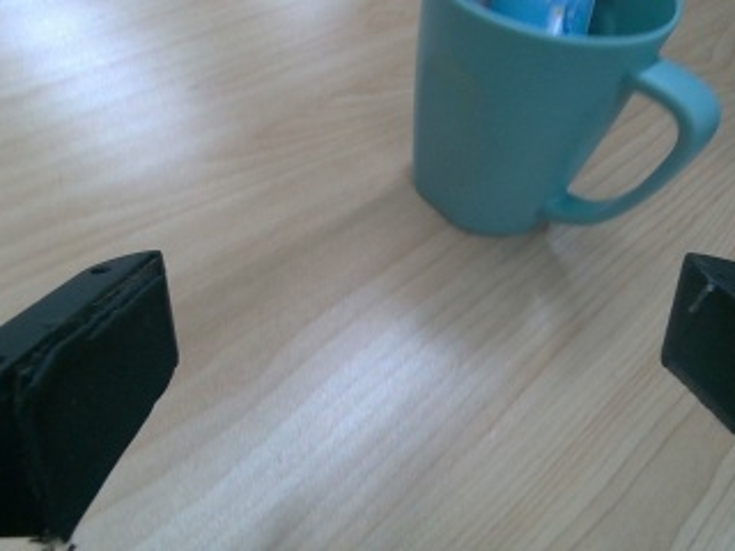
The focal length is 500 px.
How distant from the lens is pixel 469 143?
7.51 inches

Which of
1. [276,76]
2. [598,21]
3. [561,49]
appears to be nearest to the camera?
[561,49]

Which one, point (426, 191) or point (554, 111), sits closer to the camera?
point (554, 111)

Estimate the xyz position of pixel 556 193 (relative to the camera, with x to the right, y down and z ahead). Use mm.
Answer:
(81, -35, 208)

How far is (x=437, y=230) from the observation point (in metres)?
0.230

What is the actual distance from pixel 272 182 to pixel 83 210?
84mm

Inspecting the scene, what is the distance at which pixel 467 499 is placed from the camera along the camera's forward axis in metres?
0.165

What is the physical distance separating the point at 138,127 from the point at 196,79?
0.157 feet

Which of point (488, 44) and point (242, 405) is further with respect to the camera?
point (242, 405)

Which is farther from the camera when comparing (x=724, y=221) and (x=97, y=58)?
(x=97, y=58)

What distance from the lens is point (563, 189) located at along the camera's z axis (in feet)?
0.685

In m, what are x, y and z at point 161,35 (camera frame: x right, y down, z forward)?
(-0.125, -0.146, 0.307)

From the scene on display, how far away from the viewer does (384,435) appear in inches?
6.93

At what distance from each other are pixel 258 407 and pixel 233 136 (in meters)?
0.145

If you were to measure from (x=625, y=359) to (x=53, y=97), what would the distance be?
0.308 m

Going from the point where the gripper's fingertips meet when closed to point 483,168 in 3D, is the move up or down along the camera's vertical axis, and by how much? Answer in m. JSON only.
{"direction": "up", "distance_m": 0.044}

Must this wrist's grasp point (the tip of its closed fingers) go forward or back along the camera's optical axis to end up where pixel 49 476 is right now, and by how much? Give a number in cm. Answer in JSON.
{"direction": "back", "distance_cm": 5.1}

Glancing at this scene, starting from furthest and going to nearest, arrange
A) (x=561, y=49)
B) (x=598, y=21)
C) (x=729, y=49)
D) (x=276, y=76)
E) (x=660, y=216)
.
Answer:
1. (x=729, y=49)
2. (x=276, y=76)
3. (x=660, y=216)
4. (x=598, y=21)
5. (x=561, y=49)

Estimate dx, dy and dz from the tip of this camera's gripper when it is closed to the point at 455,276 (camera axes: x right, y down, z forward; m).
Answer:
(0.024, -0.002, 0.105)

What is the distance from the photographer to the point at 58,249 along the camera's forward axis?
0.215m

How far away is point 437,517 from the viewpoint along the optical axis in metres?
0.162

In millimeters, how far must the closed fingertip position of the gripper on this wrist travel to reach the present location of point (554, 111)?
92

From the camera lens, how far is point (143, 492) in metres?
0.163

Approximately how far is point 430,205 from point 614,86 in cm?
9.8

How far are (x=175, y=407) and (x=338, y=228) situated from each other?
0.330ft

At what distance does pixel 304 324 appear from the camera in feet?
0.655

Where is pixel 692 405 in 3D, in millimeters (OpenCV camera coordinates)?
(126, 50, 187)
